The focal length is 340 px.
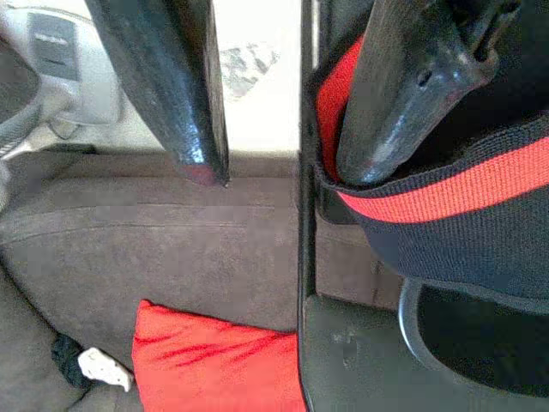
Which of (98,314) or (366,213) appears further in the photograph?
(98,314)

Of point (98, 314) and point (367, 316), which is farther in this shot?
point (98, 314)

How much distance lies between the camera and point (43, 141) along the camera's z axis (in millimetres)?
818

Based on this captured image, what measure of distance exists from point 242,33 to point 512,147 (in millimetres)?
745

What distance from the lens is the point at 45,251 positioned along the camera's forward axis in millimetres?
599

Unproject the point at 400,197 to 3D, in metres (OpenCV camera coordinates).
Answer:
(0.033, -0.003, 0.091)

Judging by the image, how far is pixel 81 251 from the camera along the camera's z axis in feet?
1.940

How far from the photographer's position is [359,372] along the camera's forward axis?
1.016 feet

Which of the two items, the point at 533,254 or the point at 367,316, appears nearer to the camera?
the point at 533,254

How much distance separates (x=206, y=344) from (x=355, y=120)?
1.950ft

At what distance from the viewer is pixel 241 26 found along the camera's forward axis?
713mm

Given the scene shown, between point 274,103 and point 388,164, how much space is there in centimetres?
75.9

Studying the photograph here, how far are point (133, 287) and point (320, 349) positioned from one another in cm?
41.2

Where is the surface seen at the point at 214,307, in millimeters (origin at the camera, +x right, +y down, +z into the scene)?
(-104, 175, 600)

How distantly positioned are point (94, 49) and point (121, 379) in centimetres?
71.3

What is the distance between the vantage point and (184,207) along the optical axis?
587mm

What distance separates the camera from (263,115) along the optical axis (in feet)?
2.699

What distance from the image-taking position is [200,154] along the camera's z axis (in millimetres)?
72

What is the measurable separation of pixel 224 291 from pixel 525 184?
0.540 m

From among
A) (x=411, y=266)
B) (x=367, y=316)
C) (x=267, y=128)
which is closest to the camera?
(x=411, y=266)

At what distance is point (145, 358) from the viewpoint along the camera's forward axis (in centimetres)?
60.6

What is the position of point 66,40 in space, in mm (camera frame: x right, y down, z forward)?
(-423, -338, 700)

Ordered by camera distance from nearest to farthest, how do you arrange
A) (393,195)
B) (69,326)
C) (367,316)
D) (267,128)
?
1. (393,195)
2. (367,316)
3. (69,326)
4. (267,128)
